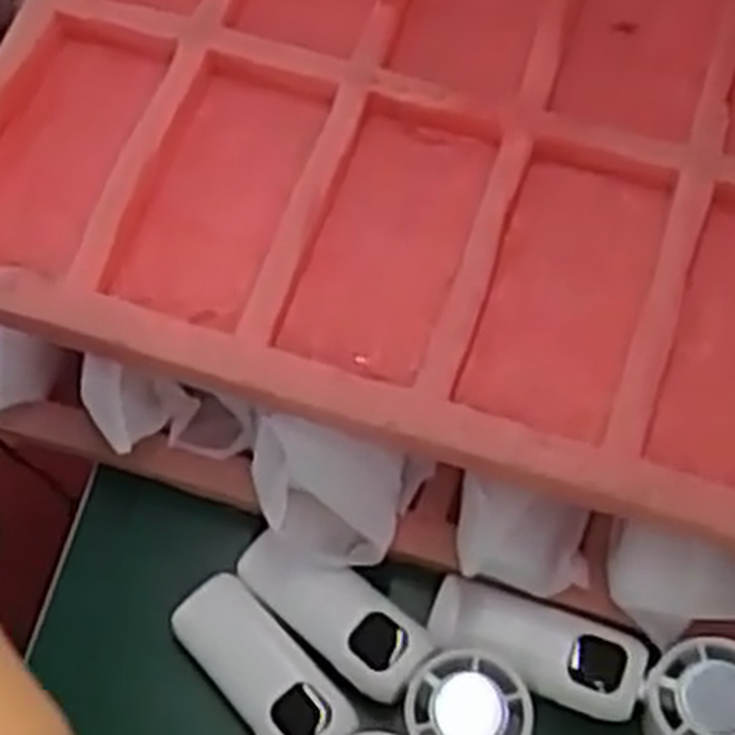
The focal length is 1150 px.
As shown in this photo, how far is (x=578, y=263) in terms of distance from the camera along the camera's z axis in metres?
0.553

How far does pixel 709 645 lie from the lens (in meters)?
0.521

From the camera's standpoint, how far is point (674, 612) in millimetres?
516

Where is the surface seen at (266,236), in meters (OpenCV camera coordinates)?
(-0.048, -0.061, 0.536)

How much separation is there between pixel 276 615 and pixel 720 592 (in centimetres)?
20.0

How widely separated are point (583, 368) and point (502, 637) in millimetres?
133

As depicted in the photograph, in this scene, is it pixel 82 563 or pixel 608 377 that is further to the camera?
pixel 82 563

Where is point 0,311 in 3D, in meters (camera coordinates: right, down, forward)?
(-0.166, -0.025, 0.509)

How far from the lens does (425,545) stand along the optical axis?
56.2cm

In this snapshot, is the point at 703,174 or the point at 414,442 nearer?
the point at 414,442

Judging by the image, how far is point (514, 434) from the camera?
0.489 metres

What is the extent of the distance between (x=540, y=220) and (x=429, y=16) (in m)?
0.134

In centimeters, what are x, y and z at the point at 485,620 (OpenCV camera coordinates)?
(5.5, 11.9, 54.9)

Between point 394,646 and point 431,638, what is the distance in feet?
0.058

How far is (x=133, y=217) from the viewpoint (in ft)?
1.750

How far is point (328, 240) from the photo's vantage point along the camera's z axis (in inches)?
21.23

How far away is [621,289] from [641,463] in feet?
0.314

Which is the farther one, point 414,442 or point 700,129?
point 700,129

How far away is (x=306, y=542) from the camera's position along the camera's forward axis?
543 mm

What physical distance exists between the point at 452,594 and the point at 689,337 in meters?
0.162

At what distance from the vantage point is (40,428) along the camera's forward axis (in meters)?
0.575
